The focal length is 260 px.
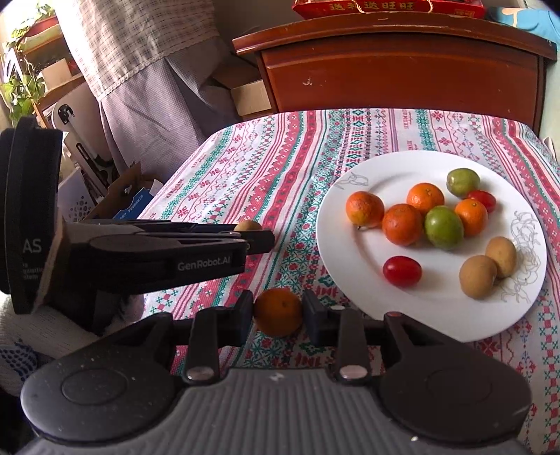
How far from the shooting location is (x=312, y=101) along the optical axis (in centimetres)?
36.3

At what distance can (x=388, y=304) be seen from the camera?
149 millimetres

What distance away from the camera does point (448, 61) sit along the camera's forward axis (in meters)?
0.232

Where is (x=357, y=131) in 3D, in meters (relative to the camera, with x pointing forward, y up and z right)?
(0.323, 0.142, 0.110)

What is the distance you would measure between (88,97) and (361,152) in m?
0.787

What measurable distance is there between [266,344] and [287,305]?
0.051 m

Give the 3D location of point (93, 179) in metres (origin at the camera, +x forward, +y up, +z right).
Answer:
(0.656, 0.176, -0.572)

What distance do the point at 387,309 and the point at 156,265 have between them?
132 millimetres

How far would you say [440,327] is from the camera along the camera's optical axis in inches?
4.96

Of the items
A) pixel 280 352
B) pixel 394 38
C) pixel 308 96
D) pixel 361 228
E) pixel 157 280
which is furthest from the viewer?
pixel 308 96

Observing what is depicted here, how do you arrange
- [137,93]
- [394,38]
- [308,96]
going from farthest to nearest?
1. [137,93]
2. [308,96]
3. [394,38]

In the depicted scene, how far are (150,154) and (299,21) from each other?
47.0 centimetres

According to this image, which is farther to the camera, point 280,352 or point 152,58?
point 152,58

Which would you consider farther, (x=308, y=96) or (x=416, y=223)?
(x=308, y=96)

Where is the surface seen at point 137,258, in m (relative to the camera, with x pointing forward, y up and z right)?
(0.103, -0.010, -0.061)

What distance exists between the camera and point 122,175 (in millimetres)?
524

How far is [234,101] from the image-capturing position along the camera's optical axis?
1.780ft

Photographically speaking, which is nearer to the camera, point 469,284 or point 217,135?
point 469,284

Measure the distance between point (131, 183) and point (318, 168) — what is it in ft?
1.627

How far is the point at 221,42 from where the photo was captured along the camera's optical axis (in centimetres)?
54.0

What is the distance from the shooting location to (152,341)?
0.221ft

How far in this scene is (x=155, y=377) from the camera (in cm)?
5.1

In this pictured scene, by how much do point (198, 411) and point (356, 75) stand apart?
39.3cm
